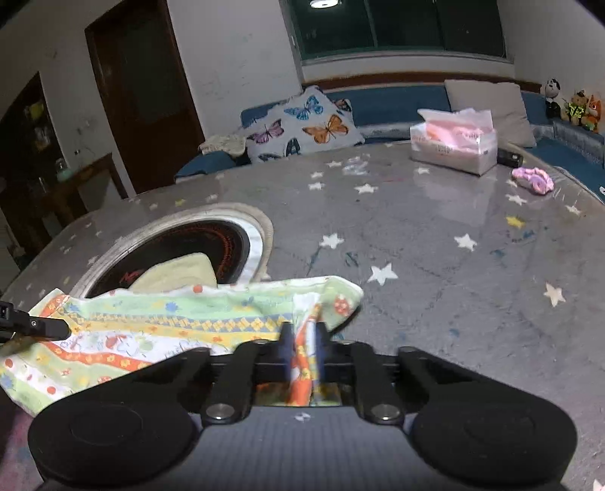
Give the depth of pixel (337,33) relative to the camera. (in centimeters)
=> 184.9 centimeters
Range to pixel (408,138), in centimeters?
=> 157.6 centimeters
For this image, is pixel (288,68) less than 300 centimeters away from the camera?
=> yep
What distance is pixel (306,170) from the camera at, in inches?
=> 17.2 inches
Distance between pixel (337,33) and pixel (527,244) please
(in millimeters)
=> 2581 millimeters
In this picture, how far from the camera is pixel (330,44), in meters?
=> 1.917 meters
